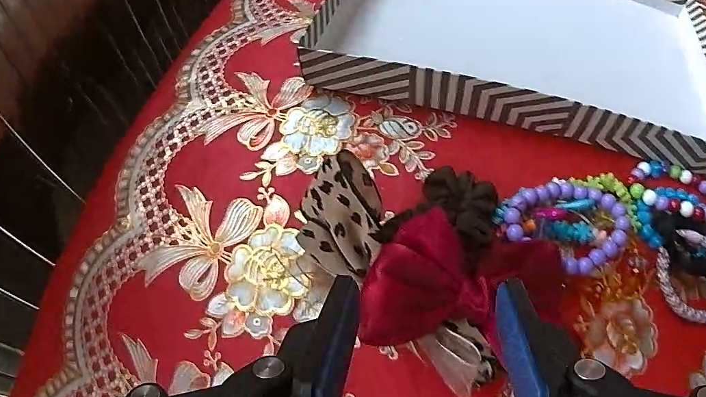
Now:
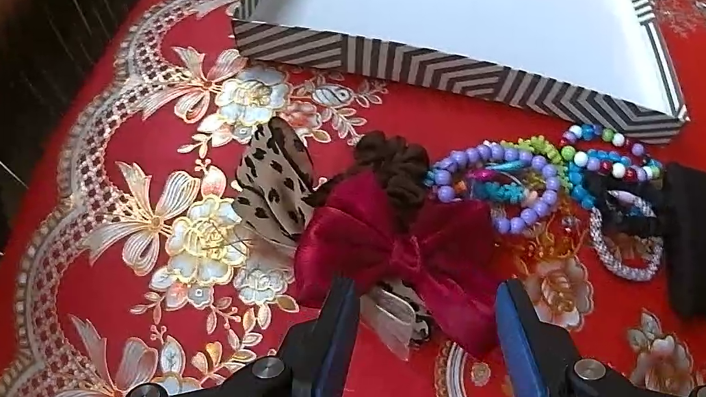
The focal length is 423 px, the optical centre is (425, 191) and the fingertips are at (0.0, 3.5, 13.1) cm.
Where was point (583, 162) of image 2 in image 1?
[651, 201]
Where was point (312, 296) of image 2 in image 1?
[378, 334]
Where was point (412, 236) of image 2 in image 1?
[480, 276]
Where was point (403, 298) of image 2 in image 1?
[468, 338]
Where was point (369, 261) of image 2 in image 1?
[436, 299]
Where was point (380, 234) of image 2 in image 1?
[447, 272]
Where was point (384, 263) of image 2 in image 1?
[451, 303]
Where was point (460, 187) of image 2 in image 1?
[529, 225]
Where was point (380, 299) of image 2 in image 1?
[444, 338]
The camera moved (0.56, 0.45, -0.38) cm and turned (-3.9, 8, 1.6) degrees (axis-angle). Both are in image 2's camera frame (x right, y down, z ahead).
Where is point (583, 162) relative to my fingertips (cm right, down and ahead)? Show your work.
Match in image 1: (651, 201)
Lens distortion: too large to triangulate
Estimated depth ≈ 25.8 cm
Right of the camera ≈ 10.1 cm
Down from the camera ≈ -1.8 cm
From the fingertips = (right, down, depth) − fingertips = (10.1, -1.8, 25.8) − (0.0, 3.5, 13.1) = (10.1, -5.3, 12.7) cm
Between the fingers? no
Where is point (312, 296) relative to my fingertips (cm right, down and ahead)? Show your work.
Match in image 1: (378, 334)
Lens distortion: too large to triangulate
Estimated depth ≈ 17.0 cm
Right of the camera ≈ -4.7 cm
Down from the camera ≈ 4.4 cm
From the fingertips = (right, down, depth) − fingertips = (-4.7, 4.4, 17.0) − (0.0, 3.5, 13.1) = (-4.7, 0.9, 3.9) cm
Between the fingers? no
